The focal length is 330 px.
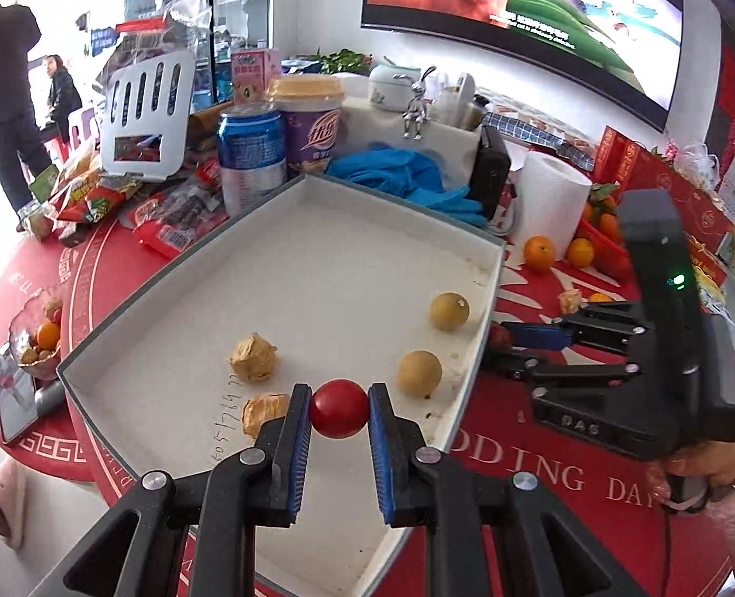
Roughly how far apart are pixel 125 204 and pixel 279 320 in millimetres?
281

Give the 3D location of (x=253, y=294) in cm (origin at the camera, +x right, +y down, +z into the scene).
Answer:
(-8.4, -0.4, 22.8)

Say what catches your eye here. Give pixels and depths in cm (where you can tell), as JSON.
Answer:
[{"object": "grey-walled white tray", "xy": [293, 248], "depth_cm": 27.1}, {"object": "small red tomato", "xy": [338, 409], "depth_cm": 10.6}, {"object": "can", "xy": [251, 159], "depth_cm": 24.9}, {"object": "glass bowl", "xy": [37, 341]}, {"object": "purple cup", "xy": [312, 132], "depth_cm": 28.0}]

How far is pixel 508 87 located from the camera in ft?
4.658

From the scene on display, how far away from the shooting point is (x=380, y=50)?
1496 mm

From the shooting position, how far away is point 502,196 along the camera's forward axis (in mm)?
338

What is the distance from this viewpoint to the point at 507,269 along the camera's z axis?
298mm

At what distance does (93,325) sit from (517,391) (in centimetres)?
32.5

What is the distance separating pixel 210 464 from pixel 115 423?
0.070 metres

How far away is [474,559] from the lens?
4.4 cm

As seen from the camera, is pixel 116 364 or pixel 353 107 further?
pixel 353 107

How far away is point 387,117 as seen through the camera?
0.306 meters

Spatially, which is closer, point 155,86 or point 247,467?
point 247,467

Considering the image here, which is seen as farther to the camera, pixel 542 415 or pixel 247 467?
pixel 542 415

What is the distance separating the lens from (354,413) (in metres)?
0.107

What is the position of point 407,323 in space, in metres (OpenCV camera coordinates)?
(0.028, 0.018, 0.228)

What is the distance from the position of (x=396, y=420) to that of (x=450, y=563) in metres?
0.053

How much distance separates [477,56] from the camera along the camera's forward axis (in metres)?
1.363
